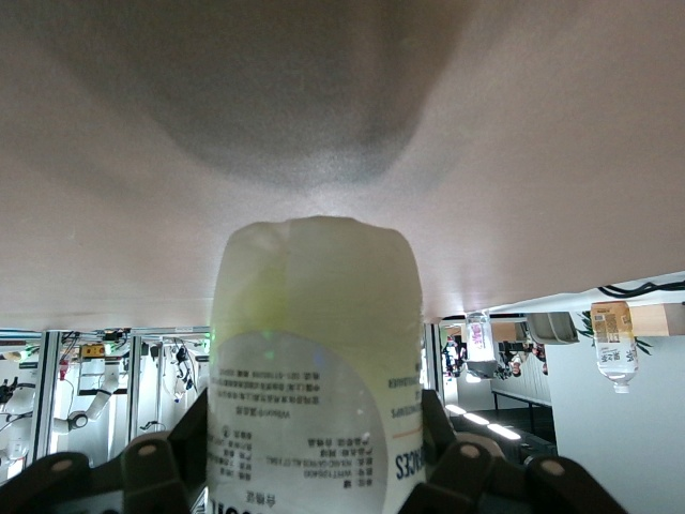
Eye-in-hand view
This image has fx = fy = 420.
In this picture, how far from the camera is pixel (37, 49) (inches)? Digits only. 3.5
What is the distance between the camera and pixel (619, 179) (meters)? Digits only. 0.173
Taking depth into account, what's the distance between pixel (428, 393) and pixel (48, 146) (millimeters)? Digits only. 149
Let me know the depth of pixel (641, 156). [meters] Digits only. 0.152
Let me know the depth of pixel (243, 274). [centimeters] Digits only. 12.3
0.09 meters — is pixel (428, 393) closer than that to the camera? no
